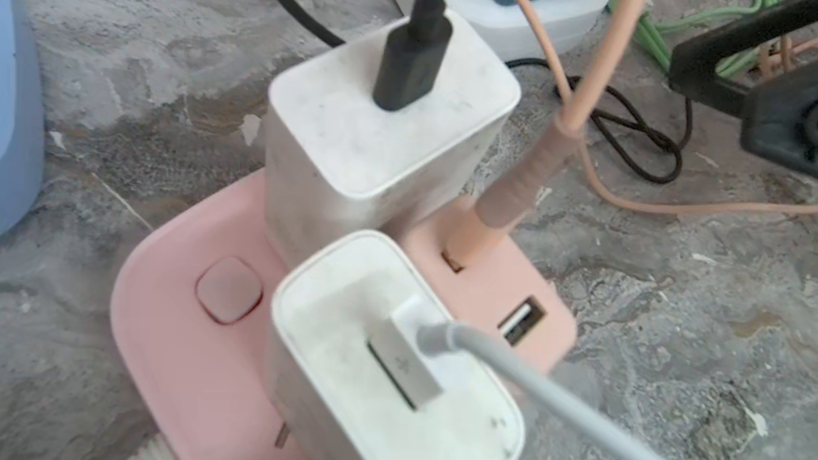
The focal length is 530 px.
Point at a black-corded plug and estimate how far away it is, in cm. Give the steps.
Location: (416, 43)
Edges: (385, 43), (441, 62)
Span in pixels = √((441 - 385)² + (62 - 43)²) = 59 px
Physical span ≈ 1.2 cm
Distance = focal length × physical span / span in pixels = 530 × 1.2 / 59 = 10.8 cm
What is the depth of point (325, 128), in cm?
10.6
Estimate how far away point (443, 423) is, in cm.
8.7
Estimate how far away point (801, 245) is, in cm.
26.0
